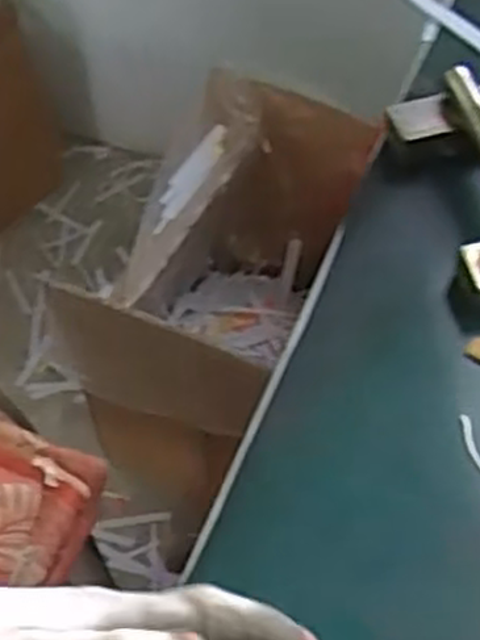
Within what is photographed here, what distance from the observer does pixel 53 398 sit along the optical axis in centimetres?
143.2

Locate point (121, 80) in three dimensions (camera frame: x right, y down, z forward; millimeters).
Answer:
(-196, -388, 1657)

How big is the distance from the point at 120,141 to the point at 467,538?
1328 mm

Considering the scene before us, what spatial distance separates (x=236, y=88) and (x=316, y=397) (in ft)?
2.331

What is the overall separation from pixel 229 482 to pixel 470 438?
147mm

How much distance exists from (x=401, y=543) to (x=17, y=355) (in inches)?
41.16

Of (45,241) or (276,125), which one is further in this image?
(45,241)

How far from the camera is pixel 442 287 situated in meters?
0.631

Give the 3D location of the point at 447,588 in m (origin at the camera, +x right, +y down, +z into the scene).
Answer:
(0.113, 0.145, 0.496)

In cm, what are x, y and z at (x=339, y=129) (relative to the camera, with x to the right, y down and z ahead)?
(11.9, -22.2, 118.2)

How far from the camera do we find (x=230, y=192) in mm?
1268

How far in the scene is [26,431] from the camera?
2.706ft

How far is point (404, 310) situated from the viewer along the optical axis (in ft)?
2.046

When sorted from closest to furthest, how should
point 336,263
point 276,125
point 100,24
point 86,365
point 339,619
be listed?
1. point 339,619
2. point 336,263
3. point 86,365
4. point 276,125
5. point 100,24

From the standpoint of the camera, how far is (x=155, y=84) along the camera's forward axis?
5.437 ft

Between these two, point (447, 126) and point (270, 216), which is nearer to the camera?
point (447, 126)

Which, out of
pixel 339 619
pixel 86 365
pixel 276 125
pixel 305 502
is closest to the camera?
pixel 339 619

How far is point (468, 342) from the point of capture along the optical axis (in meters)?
0.602

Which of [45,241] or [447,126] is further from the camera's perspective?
[45,241]

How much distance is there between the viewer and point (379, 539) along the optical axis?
0.521 metres

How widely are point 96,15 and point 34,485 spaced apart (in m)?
1.009

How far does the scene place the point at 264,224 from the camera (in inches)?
50.30

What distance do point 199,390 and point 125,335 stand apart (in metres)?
0.099
